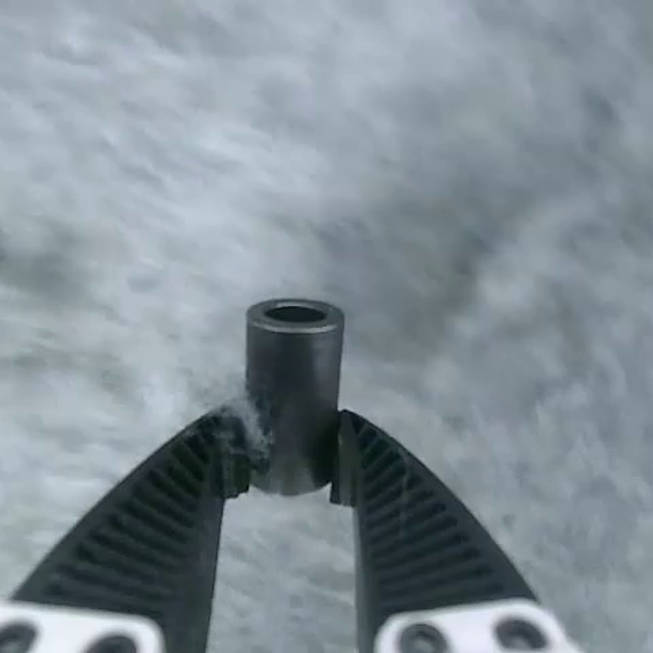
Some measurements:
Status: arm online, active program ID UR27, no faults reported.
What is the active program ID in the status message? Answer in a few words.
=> UR27
The dark sleeve near (295, 369): how long (centimeters)?
=> 3.8
Does the dark sleeve near (295, 369) surpass 3cm in width? Write 1 for yes and 0 for no.
=> 0
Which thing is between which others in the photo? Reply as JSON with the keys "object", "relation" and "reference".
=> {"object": "dark hollow cylinder", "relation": "between", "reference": "the two black gripper fingers"}
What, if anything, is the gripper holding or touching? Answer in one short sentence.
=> The gripper is holding a dark, hollow cylinder.
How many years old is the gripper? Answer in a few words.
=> Can't tell from the photo.
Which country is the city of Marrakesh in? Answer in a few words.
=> Morocco
How far away from the viewer does the dark sleeve near (295, 369) sit (centimeters)?
=> 11.0
